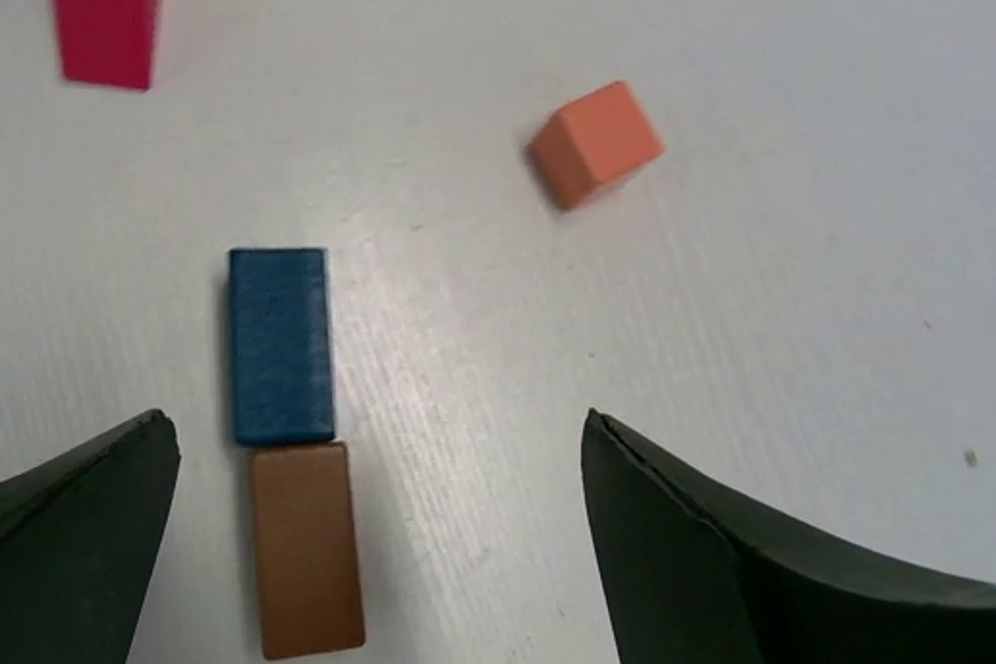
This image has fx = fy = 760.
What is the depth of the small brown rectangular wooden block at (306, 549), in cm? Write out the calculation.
True size ≈ 5.9 cm
Endpoints: (298, 447), (315, 653)
Size in the image = sqrt((315 - 298)^2 + (653 - 447)^2) = 207 px
Depth = focal length * true size / size in the image = 760 * 5.9 / 207 = 21.7 cm
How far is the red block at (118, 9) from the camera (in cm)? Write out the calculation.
True size ≈ 3.1 cm
Endpoints: (55, 3), (156, 14)
Size in the image = sqrt((156 - 55)^2 + (14 - 3)^2) = 102 px
Depth = focal length * true size / size in the image = 760 * 3.1 / 102 = 23.1 cm
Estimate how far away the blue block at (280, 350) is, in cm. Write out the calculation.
True size ≈ 5.8 cm
Endpoints: (275, 249), (285, 442)
Size in the image = sqrt((285 - 275)^2 + (442 - 249)^2) = 193 px
Depth = focal length * true size / size in the image = 760 * 5.8 / 193 = 22.8 cm
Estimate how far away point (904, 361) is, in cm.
29.9
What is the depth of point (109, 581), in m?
0.12
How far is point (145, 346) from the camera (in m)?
0.25
